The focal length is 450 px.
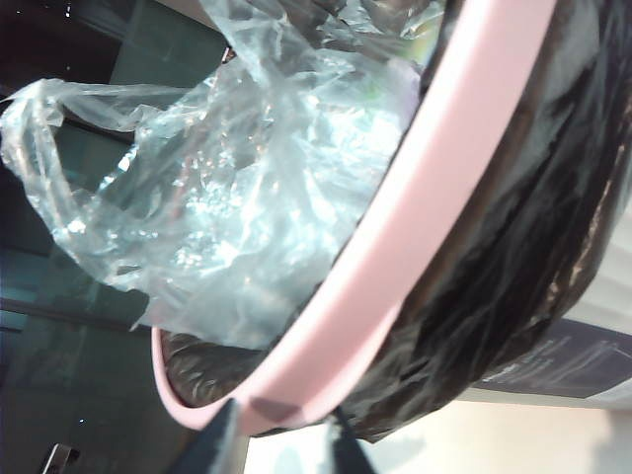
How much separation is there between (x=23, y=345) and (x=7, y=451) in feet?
1.65

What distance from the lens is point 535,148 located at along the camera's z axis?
3.42 inches

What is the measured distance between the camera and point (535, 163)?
3.56 inches

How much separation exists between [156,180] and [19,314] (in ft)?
8.26

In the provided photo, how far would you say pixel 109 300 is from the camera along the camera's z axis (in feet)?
7.95

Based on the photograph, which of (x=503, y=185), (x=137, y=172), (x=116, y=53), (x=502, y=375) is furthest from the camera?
(x=116, y=53)

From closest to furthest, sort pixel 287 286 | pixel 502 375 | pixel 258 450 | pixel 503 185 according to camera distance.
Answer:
pixel 503 185 → pixel 287 286 → pixel 502 375 → pixel 258 450

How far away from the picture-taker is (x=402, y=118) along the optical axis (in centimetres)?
13.8

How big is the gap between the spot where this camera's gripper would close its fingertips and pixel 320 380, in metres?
0.01

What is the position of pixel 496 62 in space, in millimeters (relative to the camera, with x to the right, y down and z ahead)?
(29, -29, 75)

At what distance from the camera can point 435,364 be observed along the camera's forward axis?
0.400 feet

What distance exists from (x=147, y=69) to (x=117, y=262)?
302.7 centimetres

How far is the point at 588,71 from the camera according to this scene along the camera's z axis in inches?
3.59

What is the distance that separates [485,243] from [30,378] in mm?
2673

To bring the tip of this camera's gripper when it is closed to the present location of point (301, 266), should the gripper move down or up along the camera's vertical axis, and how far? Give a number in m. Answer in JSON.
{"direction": "up", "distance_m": 0.029}

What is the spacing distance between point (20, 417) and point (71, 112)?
8.411ft

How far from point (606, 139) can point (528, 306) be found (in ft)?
0.14

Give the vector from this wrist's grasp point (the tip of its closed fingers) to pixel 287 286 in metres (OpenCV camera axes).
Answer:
(-0.001, -0.022, 0.033)

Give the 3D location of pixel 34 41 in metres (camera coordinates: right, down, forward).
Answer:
(-1.663, -1.119, 2.595)

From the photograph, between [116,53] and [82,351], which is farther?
[116,53]

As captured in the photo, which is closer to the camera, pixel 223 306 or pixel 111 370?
pixel 223 306

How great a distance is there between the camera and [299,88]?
0.15 metres

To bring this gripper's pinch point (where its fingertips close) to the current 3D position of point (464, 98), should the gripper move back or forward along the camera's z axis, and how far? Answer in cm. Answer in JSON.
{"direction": "back", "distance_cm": 2.1}

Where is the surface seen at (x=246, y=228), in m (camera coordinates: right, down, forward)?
(-0.023, -0.002, 0.134)

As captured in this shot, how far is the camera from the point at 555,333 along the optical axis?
5.55 inches

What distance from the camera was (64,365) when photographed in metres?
2.29

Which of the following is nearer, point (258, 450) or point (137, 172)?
point (137, 172)
